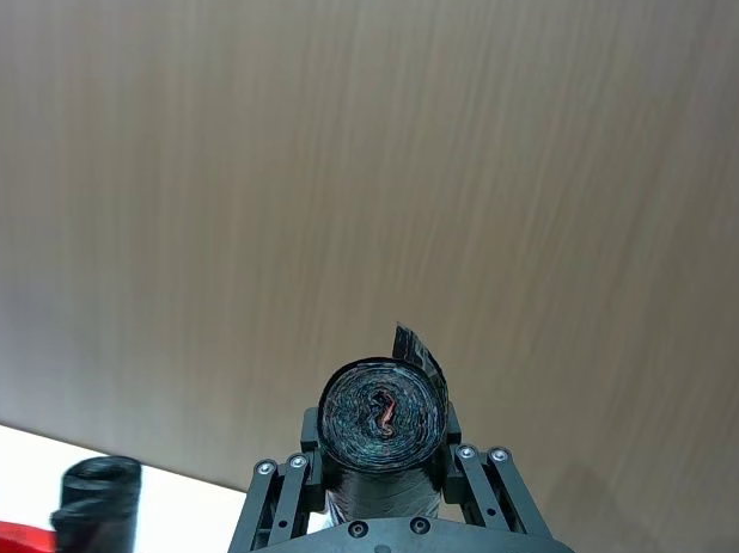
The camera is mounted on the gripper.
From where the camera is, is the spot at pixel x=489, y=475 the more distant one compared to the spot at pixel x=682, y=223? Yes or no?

No.

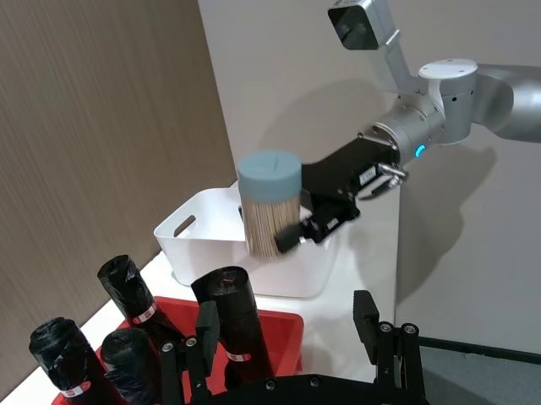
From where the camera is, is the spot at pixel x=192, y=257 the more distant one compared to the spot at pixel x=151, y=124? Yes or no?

No.

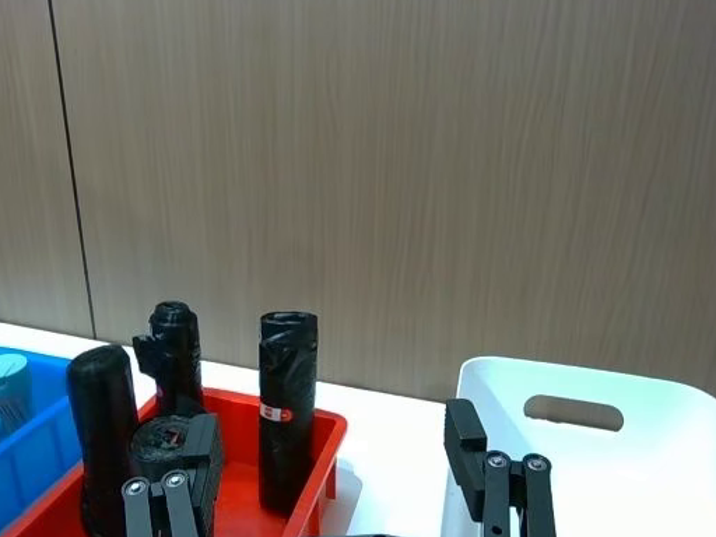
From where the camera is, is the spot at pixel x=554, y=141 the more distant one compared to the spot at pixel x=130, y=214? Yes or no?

No.

